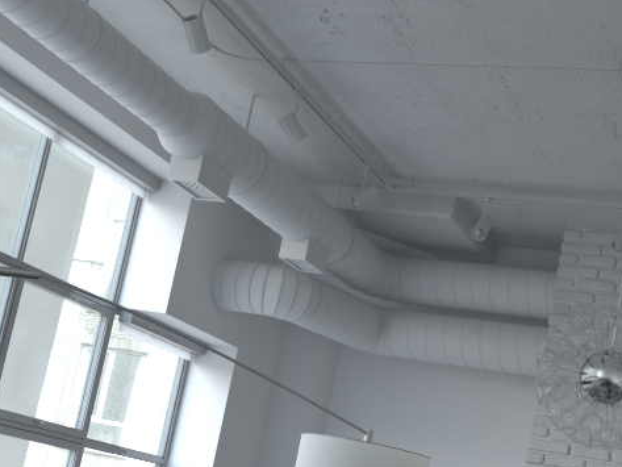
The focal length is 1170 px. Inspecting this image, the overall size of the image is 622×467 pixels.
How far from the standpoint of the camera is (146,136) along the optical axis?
20.4 ft

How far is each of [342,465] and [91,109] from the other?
2844mm

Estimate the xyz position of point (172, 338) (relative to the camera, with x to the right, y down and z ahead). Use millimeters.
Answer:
(-834, 638, 7039)

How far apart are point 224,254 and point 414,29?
2.60m

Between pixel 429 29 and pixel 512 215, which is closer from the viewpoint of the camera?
pixel 429 29

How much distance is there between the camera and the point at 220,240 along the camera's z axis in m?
7.01

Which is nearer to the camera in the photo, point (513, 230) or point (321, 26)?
point (321, 26)

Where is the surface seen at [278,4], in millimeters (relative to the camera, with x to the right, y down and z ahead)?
(-134, -935, 4898)

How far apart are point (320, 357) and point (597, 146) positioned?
287cm

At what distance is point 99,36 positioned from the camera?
15.0 feet

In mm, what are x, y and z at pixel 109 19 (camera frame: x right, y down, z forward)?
(-912, -966, 5417)

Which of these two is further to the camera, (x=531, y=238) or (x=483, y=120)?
(x=531, y=238)

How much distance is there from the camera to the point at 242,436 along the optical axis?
7.49 meters

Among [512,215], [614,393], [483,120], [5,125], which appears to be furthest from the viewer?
[5,125]

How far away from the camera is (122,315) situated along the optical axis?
664 cm

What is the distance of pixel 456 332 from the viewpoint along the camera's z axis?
7245 mm

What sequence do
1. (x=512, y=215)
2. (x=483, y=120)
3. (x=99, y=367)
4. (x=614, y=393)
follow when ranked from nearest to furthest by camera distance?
1. (x=614, y=393)
2. (x=483, y=120)
3. (x=99, y=367)
4. (x=512, y=215)

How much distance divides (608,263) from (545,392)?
2.69 m

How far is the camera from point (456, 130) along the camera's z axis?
5.88 meters

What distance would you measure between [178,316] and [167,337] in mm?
392

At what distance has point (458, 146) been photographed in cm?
610

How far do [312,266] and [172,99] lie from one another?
181 cm

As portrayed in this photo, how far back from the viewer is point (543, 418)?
6.77 m
